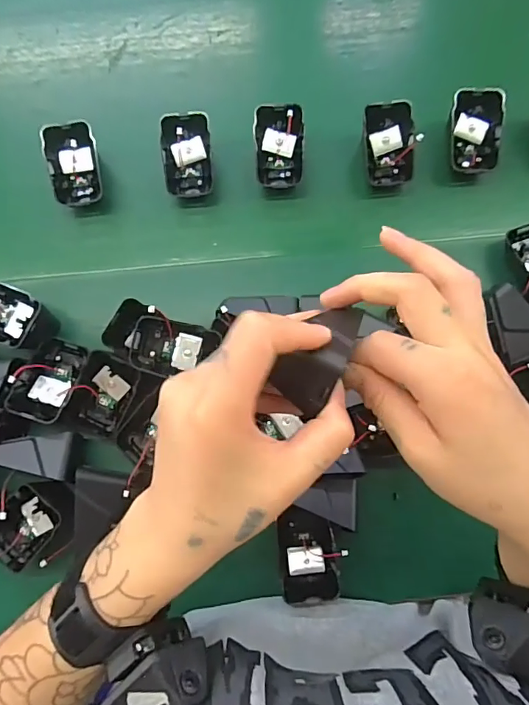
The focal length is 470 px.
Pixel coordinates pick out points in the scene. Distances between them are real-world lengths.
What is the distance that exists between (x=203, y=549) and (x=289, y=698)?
0.283ft

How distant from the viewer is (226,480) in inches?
8.16

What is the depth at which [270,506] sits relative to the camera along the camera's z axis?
0.217 metres

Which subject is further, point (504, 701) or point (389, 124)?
point (389, 124)

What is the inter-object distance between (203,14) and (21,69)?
0.191 metres

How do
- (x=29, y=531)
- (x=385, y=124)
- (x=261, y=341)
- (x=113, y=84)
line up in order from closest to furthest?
(x=261, y=341)
(x=29, y=531)
(x=385, y=124)
(x=113, y=84)

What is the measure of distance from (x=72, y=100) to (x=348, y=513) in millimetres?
460

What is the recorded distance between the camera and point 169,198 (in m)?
0.442

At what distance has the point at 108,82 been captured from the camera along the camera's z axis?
1.529 feet

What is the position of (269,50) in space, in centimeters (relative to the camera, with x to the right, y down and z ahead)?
(0.5, -29.8, 46.4)

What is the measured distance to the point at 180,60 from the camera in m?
0.469

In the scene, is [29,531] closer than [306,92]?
Yes

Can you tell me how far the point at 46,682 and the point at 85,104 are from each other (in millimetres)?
473

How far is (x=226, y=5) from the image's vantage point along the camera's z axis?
1.579 ft

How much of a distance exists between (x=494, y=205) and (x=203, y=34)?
33.2 cm

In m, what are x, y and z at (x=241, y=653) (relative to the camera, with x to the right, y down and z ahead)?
(-0.013, 0.170, 0.265)

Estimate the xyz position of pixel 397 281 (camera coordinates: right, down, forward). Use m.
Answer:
(0.067, -0.036, 0.238)

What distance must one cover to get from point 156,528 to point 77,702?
0.429 ft

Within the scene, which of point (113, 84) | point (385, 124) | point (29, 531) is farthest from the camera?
point (113, 84)

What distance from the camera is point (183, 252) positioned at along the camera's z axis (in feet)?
1.415

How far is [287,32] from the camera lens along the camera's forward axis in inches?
18.22

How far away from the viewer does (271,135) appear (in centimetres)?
42.7

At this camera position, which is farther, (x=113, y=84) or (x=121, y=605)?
(x=113, y=84)
